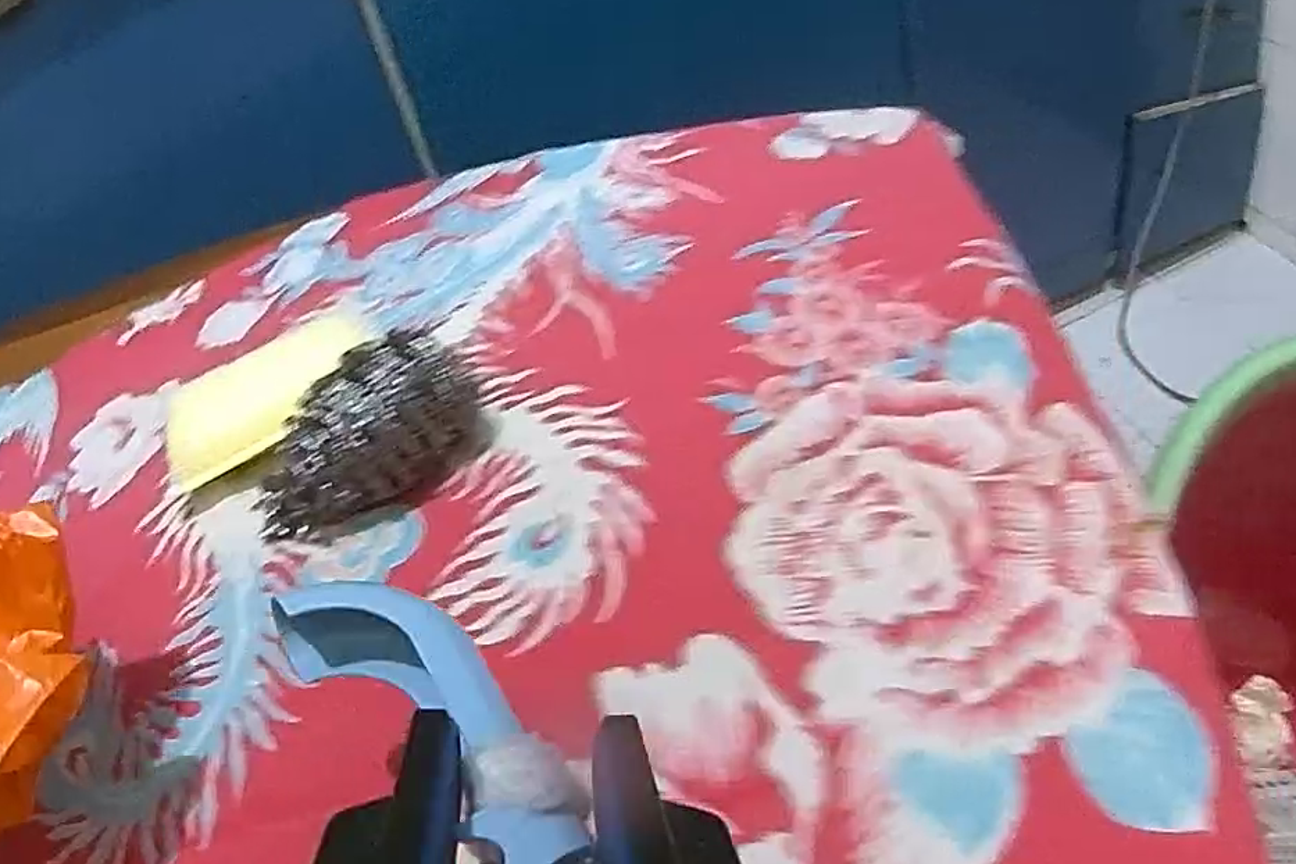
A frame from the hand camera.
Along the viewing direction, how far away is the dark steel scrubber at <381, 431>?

Around 9.0 in.

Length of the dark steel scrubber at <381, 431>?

Around 2.5 in, longest side.

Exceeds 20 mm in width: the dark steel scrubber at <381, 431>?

yep

